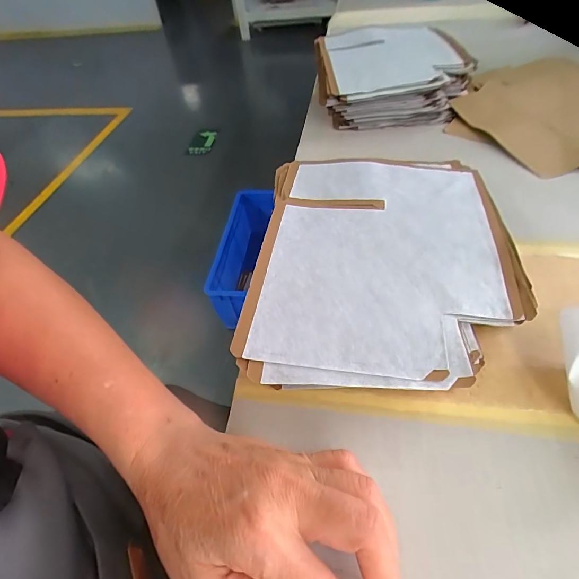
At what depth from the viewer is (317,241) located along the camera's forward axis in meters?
0.31

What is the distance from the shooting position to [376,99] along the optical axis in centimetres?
46.7

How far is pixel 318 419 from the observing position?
24.8 centimetres

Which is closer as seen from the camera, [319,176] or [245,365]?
[245,365]

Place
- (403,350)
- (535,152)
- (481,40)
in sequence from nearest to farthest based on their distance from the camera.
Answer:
(403,350), (535,152), (481,40)

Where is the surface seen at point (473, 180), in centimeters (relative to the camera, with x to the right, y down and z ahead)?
(18.0, -10.7, 35.6)

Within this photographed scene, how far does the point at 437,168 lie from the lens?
376 millimetres

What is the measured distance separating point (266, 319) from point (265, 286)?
3.0 cm

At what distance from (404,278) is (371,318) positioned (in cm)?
4.7

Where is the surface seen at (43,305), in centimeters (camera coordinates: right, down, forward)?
(-17.1, 1.1, 25.4)

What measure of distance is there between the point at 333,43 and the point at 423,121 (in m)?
0.23

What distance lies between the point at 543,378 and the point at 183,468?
0.25 m

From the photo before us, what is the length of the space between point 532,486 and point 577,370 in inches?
3.19

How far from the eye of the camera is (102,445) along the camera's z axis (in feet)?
0.71

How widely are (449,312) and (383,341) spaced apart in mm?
55

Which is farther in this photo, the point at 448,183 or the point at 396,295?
the point at 448,183

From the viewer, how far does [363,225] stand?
12.62 inches

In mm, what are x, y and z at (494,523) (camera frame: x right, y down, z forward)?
(116, 133, 206)

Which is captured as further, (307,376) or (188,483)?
(307,376)

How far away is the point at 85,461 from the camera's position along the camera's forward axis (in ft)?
0.99

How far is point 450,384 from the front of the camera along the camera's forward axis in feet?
0.73

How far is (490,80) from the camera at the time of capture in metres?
0.54

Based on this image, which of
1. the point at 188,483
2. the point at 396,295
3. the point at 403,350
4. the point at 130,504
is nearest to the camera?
the point at 188,483
